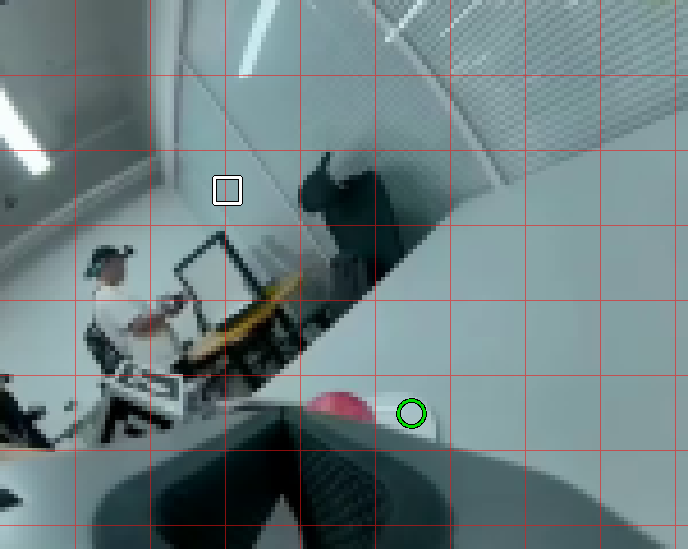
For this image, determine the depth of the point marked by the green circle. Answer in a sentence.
From the lens, the point marked by the green circle is about 0.294 metres away.
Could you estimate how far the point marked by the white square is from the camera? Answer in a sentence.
Measured from the camera, the point marked by the white square is 2.279 metres away.
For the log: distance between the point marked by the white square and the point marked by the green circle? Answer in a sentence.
The distance from the point marked by the white square to the point marked by the green circle is 2.392 metres.
